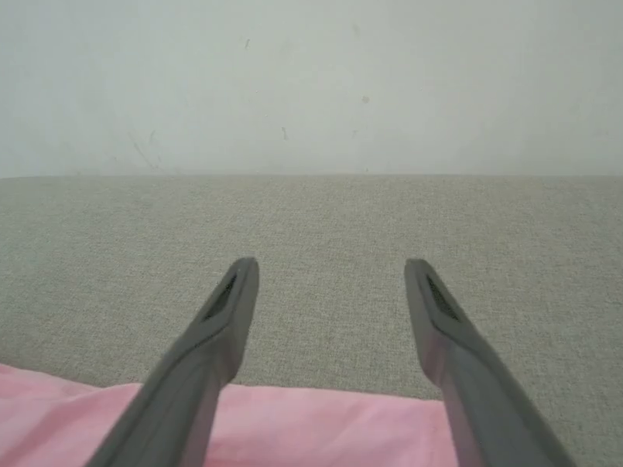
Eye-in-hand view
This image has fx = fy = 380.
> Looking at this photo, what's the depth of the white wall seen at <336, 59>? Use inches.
19.1
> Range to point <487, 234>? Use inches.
12.0
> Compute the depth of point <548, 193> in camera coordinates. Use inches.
13.8
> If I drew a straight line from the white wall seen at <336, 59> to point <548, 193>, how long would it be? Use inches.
11.9
